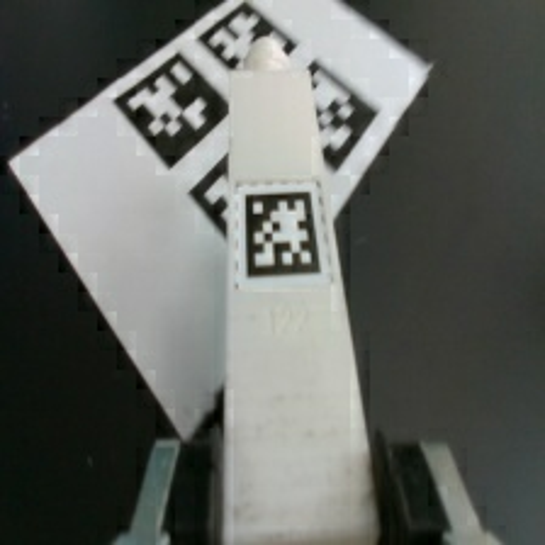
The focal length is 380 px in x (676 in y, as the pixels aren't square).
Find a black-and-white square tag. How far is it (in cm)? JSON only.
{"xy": [173, 105], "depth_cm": 21.8}
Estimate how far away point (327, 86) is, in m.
0.240
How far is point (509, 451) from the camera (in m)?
0.148
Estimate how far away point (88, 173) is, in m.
0.189
